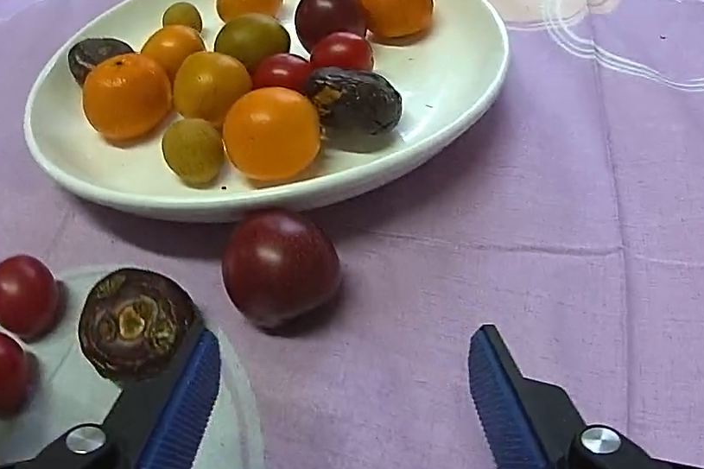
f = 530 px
Reading the image from its left edge, does the dark wrinkled fruit at pixel (350, 98) come later than the red tomato at pixel (23, 293)?
Yes.
Which is nearer the right edge of the frame, the dark wrinkled fruit at pixel (350, 98) or the red tomato at pixel (23, 293)?
The dark wrinkled fruit.
As a diptych made by cutting this image in two, which panel omits the part of the purple cloth at pixel (695, 215), right or left?
Left.
